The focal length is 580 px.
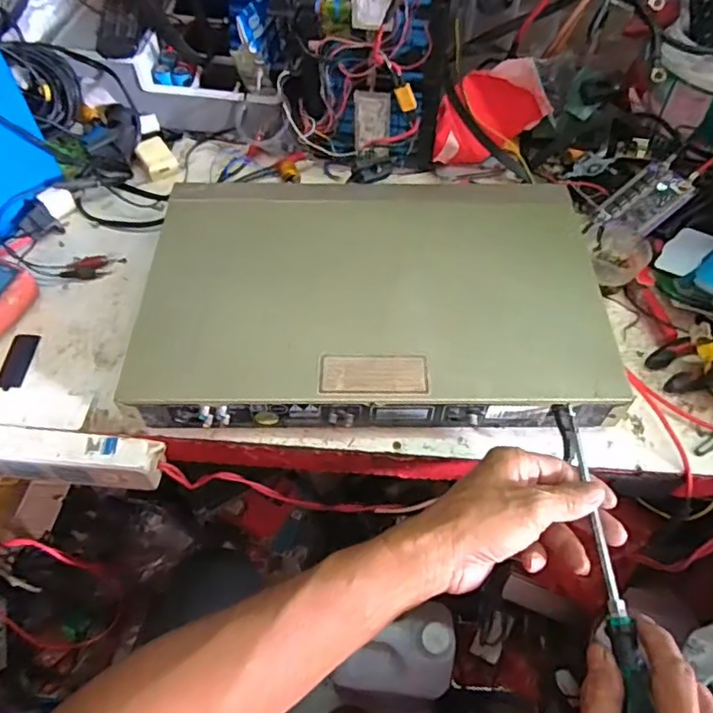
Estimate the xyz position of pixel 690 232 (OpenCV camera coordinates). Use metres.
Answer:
(0.341, -0.126, 0.591)

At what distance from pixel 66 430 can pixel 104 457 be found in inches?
1.90

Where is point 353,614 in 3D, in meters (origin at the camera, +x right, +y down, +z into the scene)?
(-0.002, 0.164, 0.372)

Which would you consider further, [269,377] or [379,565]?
[269,377]

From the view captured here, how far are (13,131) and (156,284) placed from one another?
0.799 ft

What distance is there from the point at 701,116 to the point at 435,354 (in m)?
0.414

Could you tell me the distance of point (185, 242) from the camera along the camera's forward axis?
56.1 centimetres

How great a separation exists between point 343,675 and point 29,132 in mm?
755

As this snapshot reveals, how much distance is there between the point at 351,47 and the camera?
58.0 centimetres

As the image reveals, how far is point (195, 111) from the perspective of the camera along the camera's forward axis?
712mm

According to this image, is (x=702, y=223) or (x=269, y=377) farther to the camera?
(x=702, y=223)

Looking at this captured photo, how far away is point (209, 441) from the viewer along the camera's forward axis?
508 mm

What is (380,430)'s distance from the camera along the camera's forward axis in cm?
50.7

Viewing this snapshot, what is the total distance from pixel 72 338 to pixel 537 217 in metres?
0.472

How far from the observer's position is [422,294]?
53.6 centimetres

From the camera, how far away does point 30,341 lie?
56.0 centimetres

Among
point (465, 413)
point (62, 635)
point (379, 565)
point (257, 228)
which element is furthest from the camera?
point (62, 635)

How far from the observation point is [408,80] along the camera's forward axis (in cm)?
58.4

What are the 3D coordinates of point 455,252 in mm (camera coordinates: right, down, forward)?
(96, -101, 564)

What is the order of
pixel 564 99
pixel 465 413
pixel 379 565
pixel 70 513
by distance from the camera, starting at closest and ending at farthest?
pixel 379 565
pixel 465 413
pixel 564 99
pixel 70 513

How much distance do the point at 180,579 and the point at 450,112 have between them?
61.2 cm

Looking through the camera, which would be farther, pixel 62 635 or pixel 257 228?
pixel 62 635

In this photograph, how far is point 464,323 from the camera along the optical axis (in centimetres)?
50.9
